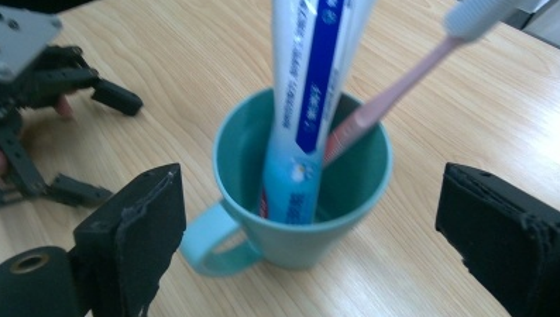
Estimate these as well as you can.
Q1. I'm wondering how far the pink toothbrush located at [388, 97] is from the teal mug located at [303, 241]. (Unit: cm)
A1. Roughly 7.8 centimeters.

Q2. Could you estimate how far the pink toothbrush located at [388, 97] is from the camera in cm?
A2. Roughly 14.4 centimeters.

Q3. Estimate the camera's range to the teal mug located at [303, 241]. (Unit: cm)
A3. Roughly 13.9 centimeters.

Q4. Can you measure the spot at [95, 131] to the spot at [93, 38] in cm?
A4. Roughly 14.9 centimeters.

